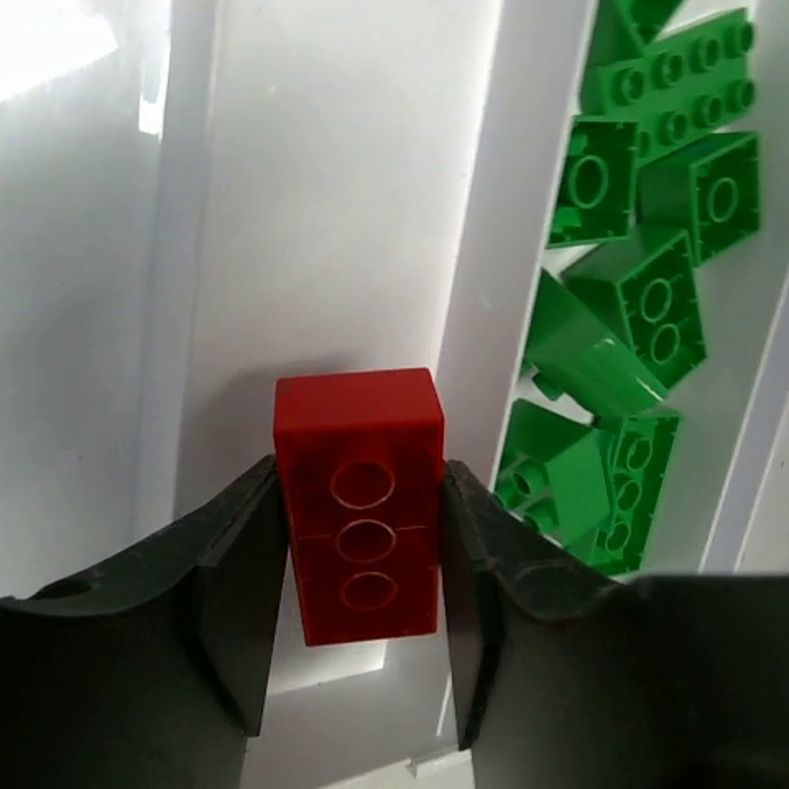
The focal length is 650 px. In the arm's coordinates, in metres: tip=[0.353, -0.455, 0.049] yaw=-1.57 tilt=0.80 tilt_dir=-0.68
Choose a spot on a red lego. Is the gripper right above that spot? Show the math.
Red lego: at (357, 434)
Going straight down, the gripper lands at: (363, 473)
Gap right in the image: about -0.014 m
Gap up in the image: about 0.018 m
Image right, in the arm's axes = (cos(yaw), sin(yaw)) = (cos(-1.57), sin(-1.57)) = (0.001, -1.000)
Image up, in the arm's axes = (-sin(yaw), cos(yaw)) = (1.000, 0.001)
Move = gap right * image right + gap up * image up = -0.014 * (0.001, -1.000) + 0.018 * (1.000, 0.001) = (0.018, 0.014) m
Target = tip + move = (0.353, -0.455) + (0.018, 0.014) = (0.371, -0.441) m
Length of the move = sqrt(0.018^2 + 0.014^2) = 0.023 m
Lined up (within 0.02 m)? 0.023 >= 0.02, so no
